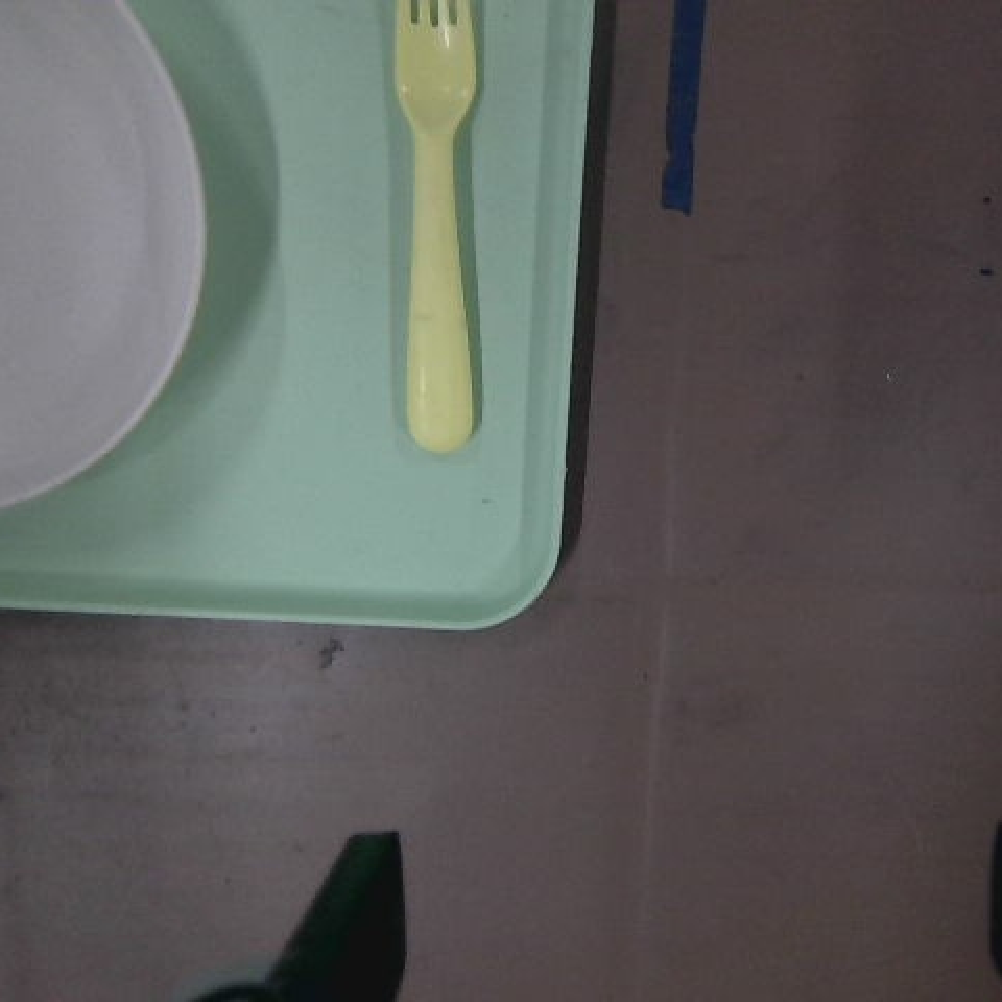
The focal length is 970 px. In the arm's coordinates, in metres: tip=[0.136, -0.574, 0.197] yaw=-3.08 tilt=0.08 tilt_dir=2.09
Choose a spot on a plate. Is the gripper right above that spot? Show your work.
Plate: at (76, 188)
Going straight down, the gripper lands at: (637, 575)
Offset right in the picture ≈ -0.179 m
Offset up in the picture ≈ 0.135 m
Picture right, in the arm's axes = (cos(yaw), sin(yaw)) = (cos(-3.08), sin(-3.08)) = (-0.998, -0.062)
Picture up, in the arm's axes = (-sin(yaw), cos(yaw)) = (0.062, -0.998)
Move = offset right × picture right + offset up × picture up = -0.179 × (-0.998, -0.062) + 0.135 × (0.062, -0.998) = (0.187, -0.124) m
Goal = tip + move = (0.136, -0.574) + (0.187, -0.124) = (0.323, -0.698) m
Length of the move = √(0.187² + (-0.124)²) = 0.224 m
Lined up (within 0.02 m)? 0.224 ≥ 0.02, so no
